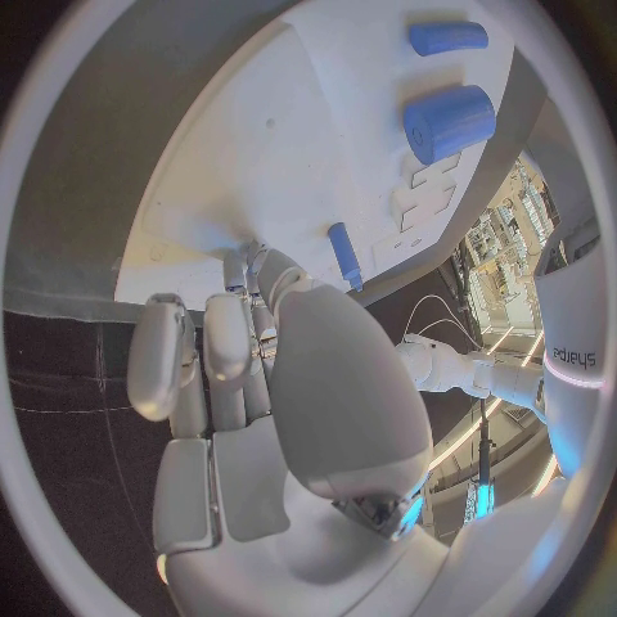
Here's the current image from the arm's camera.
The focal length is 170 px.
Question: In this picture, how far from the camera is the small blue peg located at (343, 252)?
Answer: About 14.2 cm

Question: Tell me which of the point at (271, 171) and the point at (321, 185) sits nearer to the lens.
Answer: The point at (271, 171)

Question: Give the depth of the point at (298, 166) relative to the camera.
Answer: About 9.9 cm

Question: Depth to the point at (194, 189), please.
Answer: About 8.2 cm

